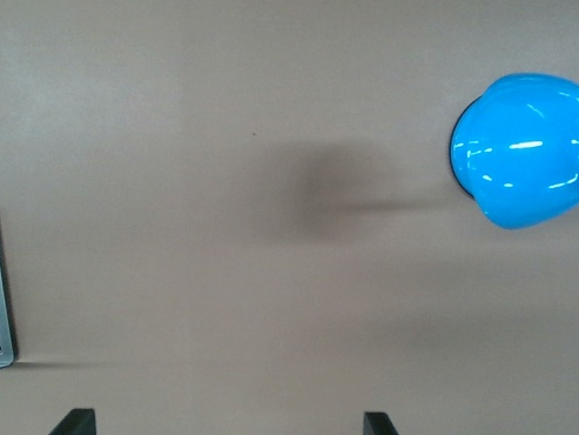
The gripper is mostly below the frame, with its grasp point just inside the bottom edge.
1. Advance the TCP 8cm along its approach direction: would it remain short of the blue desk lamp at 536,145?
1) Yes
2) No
1
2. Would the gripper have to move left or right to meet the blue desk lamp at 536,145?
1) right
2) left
1
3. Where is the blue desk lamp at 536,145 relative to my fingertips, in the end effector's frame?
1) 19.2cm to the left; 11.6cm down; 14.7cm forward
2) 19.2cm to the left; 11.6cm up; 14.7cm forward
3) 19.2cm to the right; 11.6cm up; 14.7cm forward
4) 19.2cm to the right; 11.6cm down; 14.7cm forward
3
